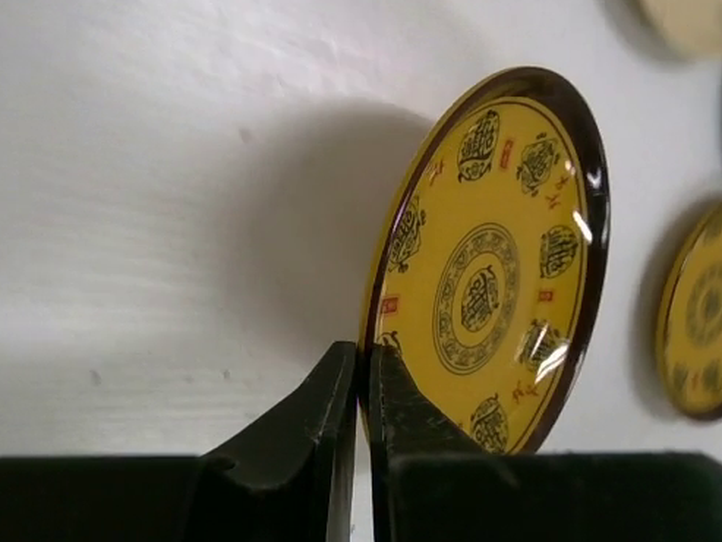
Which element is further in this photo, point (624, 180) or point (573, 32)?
point (624, 180)

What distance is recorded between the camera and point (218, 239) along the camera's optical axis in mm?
200

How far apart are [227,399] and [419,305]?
0.08 m

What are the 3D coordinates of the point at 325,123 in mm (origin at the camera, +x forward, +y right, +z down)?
(212, -13, -54)

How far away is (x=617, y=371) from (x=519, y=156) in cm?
18.6

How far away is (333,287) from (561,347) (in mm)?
98

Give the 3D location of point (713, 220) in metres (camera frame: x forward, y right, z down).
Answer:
(0.329, 0.209, -0.030)

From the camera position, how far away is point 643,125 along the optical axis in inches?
11.73

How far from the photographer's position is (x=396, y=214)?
0.490ft

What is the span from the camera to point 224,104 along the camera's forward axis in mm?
194

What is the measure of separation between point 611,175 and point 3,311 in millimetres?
272

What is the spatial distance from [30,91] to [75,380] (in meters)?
0.09

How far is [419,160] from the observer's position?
0.504ft

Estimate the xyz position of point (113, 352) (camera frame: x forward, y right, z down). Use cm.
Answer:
(19.0, -8.1, 2.7)

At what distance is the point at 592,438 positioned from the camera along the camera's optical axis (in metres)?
0.33

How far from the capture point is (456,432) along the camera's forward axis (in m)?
0.09

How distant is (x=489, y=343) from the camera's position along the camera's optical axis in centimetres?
21.6

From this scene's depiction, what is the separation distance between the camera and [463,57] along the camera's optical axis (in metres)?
0.24

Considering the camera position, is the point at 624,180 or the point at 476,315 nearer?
the point at 476,315

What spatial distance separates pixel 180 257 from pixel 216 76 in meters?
0.06

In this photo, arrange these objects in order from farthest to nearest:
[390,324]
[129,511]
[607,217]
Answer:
[607,217], [390,324], [129,511]

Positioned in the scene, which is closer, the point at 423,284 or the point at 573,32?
the point at 423,284

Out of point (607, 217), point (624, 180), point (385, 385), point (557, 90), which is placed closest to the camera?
point (385, 385)
